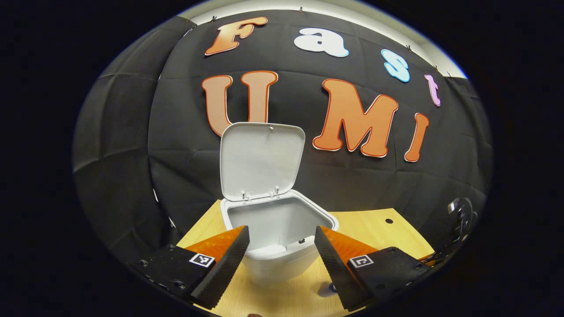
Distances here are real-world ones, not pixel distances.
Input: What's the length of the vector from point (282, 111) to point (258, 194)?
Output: 0.335 m
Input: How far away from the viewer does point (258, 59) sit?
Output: 0.405 m
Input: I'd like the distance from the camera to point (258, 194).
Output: 0.357 m
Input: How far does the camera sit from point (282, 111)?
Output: 0.479 m
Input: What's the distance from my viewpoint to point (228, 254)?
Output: 0.080 m
